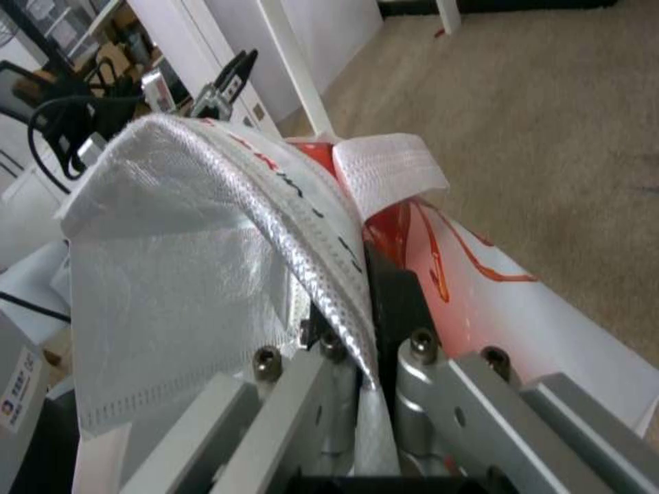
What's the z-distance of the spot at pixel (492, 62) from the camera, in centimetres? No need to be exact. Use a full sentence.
From the lens, the spot at pixel (492, 62) is about 90 cm away.
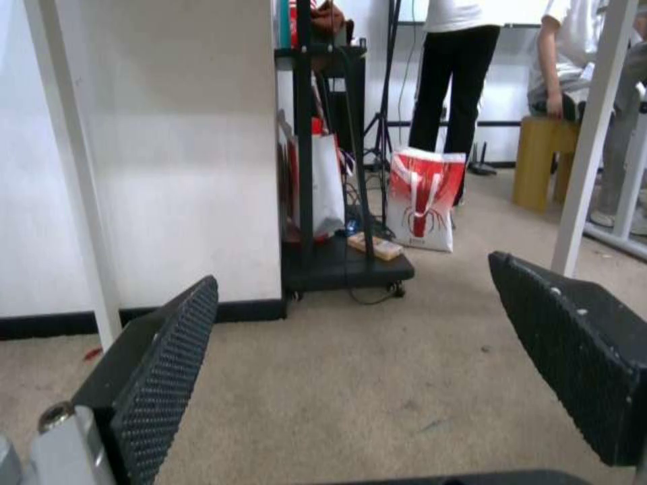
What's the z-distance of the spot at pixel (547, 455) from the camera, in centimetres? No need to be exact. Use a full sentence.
From the lens, the spot at pixel (547, 455) is about 56 cm away.
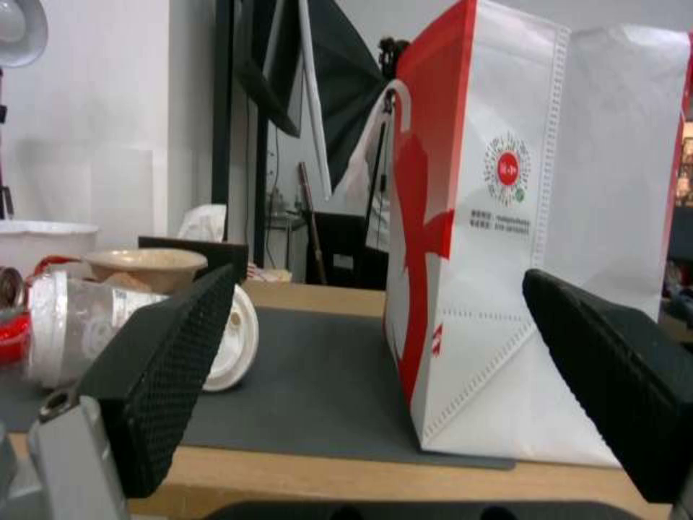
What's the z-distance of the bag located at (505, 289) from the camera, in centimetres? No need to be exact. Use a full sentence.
From the lens, the bag located at (505, 289) is about 27 cm away.
